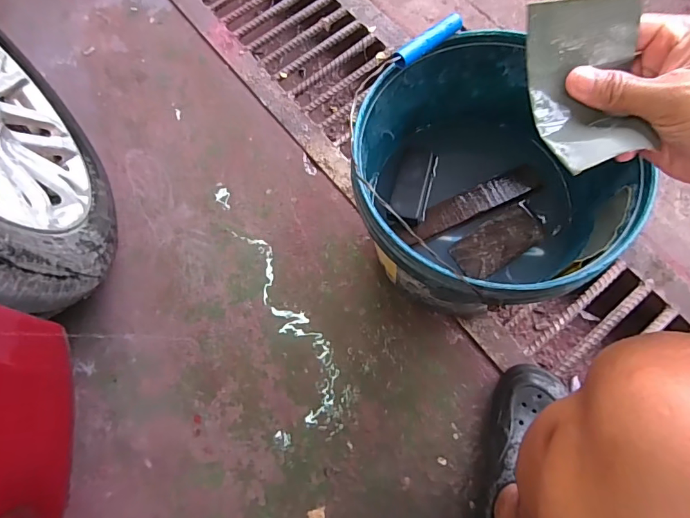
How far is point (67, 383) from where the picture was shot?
54.4 centimetres

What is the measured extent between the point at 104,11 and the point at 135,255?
601mm

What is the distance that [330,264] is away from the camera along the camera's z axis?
0.775 metres

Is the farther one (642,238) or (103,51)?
(103,51)

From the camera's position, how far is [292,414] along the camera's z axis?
29.08 inches

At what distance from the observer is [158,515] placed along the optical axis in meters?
0.747

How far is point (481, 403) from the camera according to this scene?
2.319 ft

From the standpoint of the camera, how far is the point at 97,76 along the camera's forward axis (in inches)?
37.31

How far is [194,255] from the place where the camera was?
81.8 cm

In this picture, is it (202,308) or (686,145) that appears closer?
(686,145)

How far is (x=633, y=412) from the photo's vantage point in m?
0.266

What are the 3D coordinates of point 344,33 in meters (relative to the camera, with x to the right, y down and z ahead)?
(-0.002, -0.488, 0.903)

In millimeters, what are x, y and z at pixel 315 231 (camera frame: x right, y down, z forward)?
(-53, -52, 794)

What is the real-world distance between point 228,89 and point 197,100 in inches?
2.72

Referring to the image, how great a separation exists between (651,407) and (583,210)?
0.367m

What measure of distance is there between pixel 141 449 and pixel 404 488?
1.409ft

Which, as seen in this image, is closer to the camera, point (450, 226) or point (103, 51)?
point (450, 226)

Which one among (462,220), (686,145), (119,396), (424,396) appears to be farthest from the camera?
(119,396)

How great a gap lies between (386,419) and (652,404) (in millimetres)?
499

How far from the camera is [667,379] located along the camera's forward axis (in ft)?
0.881

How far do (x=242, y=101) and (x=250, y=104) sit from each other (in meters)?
0.020

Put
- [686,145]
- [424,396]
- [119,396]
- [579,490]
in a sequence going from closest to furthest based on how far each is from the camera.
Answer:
[686,145]
[579,490]
[424,396]
[119,396]

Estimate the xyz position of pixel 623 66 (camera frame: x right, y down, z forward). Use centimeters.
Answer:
(18.3, -12.7, 27.4)
